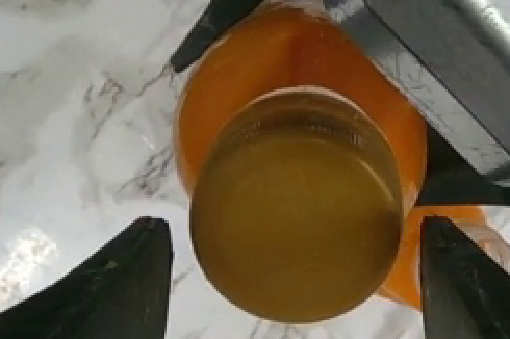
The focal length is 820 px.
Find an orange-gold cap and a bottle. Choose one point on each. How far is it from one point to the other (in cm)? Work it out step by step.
Orange-gold cap: pixel (294, 200), depth ≈ 14.6 cm
Bottle: pixel (300, 148), depth ≈ 14.6 cm
Gap across the image ≈ 0.9 cm
Depth gap = 14.6 − 14.6 = 0.0 cm
Distance = √(gap across the image² + depth gap²) = √(0.9² + 0.0²) = 0.9 cm
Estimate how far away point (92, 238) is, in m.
0.378
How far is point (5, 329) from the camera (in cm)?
9.4
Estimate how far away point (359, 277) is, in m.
0.151
